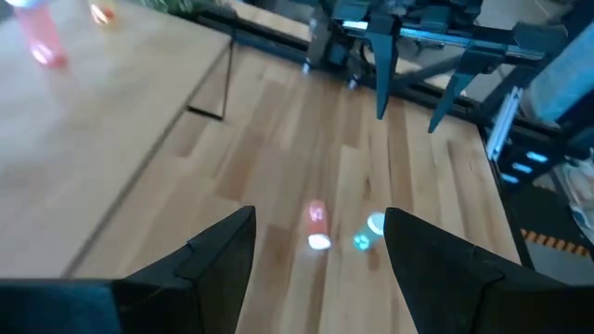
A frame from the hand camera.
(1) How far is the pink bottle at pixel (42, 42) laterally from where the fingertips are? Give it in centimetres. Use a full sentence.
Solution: The lateral move that lines the hand up with the pink bottle at pixel (42, 42) is 23.8 centimetres to the left.
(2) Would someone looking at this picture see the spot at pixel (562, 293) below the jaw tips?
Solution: Yes.
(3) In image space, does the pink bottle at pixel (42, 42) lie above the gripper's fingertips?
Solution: Yes.
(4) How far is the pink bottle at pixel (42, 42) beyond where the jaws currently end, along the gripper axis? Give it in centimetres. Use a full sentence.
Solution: Moving straight along its axis, the tool tip reaches the level of the pink bottle at pixel (42, 42) after 18.9 centimetres.
